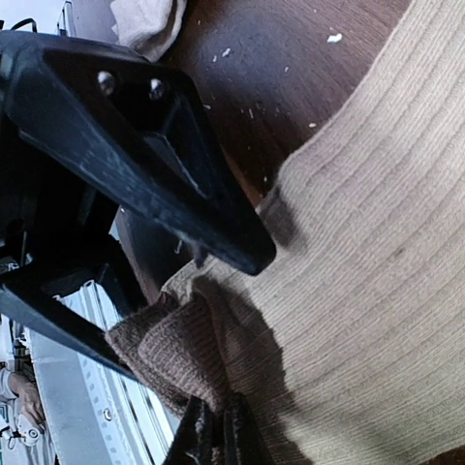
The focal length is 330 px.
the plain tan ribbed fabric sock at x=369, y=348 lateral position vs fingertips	Right by 0.04 meters
